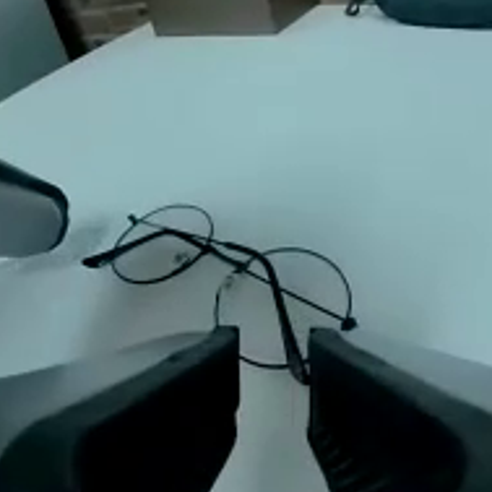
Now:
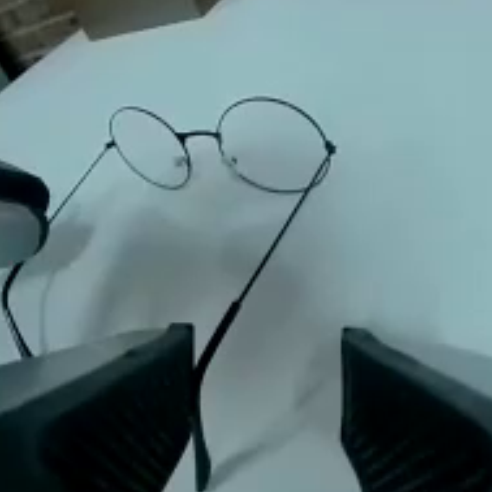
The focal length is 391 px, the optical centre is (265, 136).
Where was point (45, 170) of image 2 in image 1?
[81, 152]
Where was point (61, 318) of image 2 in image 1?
[60, 315]
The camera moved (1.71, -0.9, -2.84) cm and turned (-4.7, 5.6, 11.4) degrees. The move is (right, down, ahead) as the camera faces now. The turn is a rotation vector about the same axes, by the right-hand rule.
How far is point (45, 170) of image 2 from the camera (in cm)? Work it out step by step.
Same point in image 1: (81, 152)
Lens distortion: too large to triangulate
Depth by eye ≈ 34.5 cm
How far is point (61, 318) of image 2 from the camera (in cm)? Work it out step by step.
Same point in image 1: (60, 315)
Lens distortion: too large to triangulate
Depth by eye ≈ 22.0 cm
